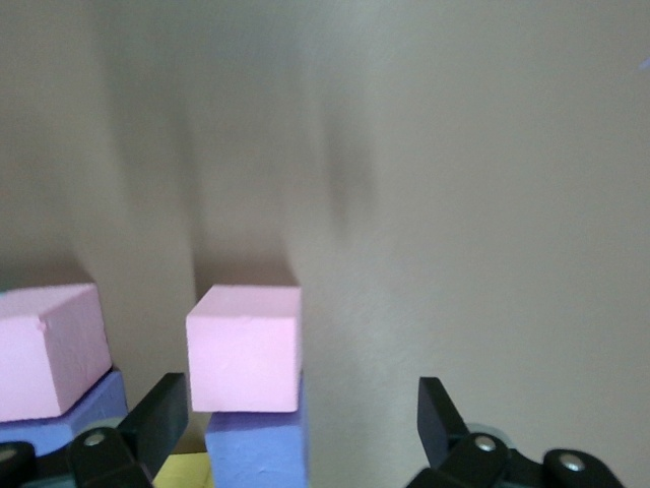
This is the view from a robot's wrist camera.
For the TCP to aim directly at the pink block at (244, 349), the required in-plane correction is 34 mm left and 5 mm up.
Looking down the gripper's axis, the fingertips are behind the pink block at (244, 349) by 45 mm.
